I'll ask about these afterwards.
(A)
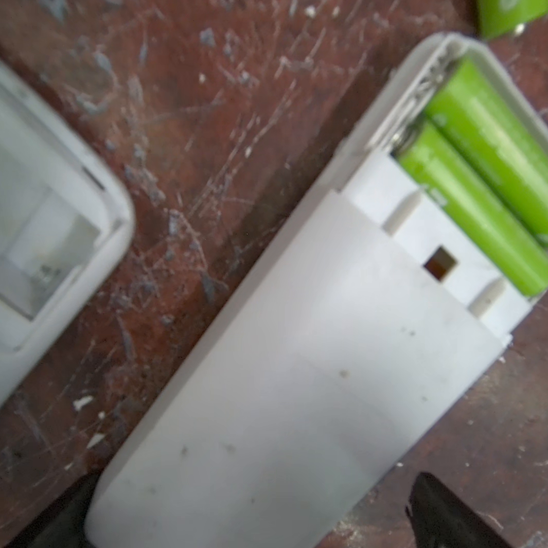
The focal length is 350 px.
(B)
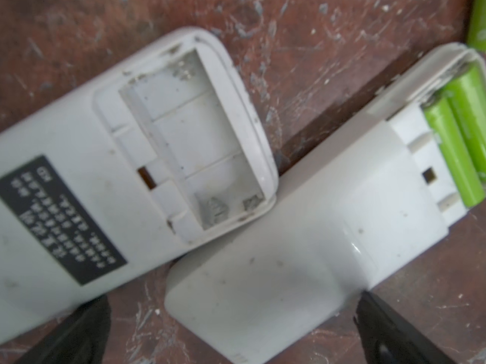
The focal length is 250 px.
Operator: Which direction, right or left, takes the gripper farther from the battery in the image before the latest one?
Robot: left
